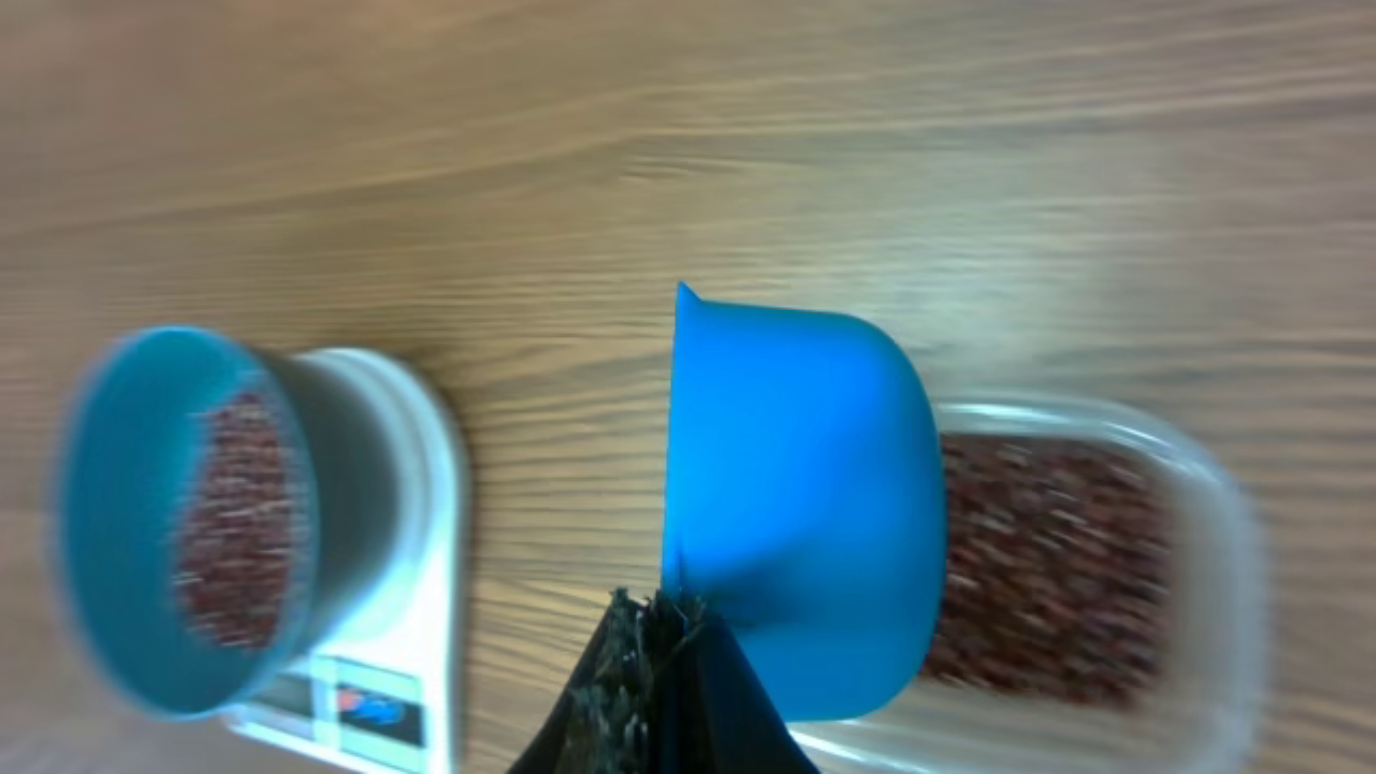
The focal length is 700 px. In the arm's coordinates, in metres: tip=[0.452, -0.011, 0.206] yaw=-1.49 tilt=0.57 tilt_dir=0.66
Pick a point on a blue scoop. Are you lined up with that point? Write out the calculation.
Blue scoop: pixel (805, 497)
Going straight down, the gripper lands at: (850, 485)
Offset right in the image ≈ 0.014 m (measured in the arm's xy plane; from this camera angle, the point appears left of the landing spot)
Offset up in the image ≈ 0.018 m
Image right, in the arm's axes = (cos(yaw), sin(yaw)) = (cos(-1.49), sin(-1.49)) = (0.081, -0.997)
Image up, in the arm's axes = (-sin(yaw), cos(yaw)) = (0.997, 0.081)
Move = offset right × image right + offset up × image up = 0.014 × (0.081, -0.997) + 0.018 × (0.997, 0.081) = (0.019, -0.013) m
New position = tip + move = (0.452, -0.011) + (0.019, -0.013) = (0.471, -0.024) m
Length of the move = √(0.019² + (-0.013)²) = 0.023 m
Lined up (within 0.02 m)? 0.023 ≥ 0.02, so no
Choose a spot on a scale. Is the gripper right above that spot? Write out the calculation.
Scale: pixel (355, 708)
Going straight down, the gripper lands at: (850, 485)
Offset right in the image ≈ -0.253 m
Offset up in the image ≈ -0.125 m
Image right, in the arm's axes = (cos(yaw), sin(yaw)) = (cos(-1.49), sin(-1.49)) = (0.081, -0.997)
Image up, in the arm's axes = (-sin(yaw), cos(yaw)) = (0.997, 0.081)
Move = offset right × image right + offset up × image up = -0.253 × (0.081, -0.997) + (-0.125) × (0.997, 0.081) = (-0.145, 0.242) m
New position = tip + move = (0.452, -0.011) + (-0.145, 0.242) = (0.307, 0.231) m
Length of the move = √((-0.145)² + 0.242²) = 0.282 m
Lined up (within 0.02 m)? 0.282 ≥ 0.02, so no
